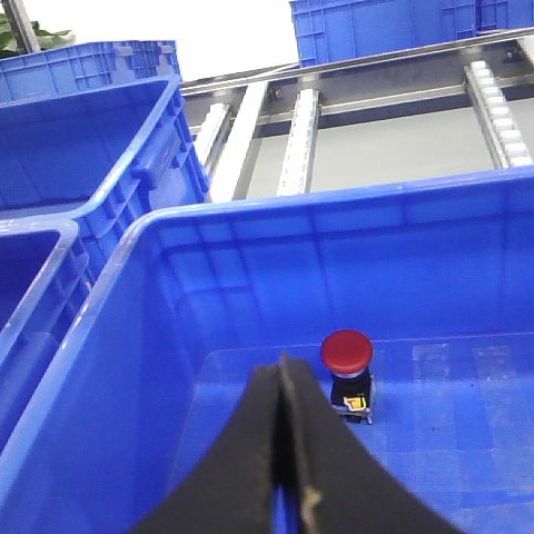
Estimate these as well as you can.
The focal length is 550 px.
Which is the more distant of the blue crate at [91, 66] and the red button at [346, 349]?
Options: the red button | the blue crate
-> the blue crate
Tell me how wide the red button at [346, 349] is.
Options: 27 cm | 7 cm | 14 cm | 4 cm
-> 4 cm
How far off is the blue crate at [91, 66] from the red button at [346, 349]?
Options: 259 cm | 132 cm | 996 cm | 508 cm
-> 132 cm
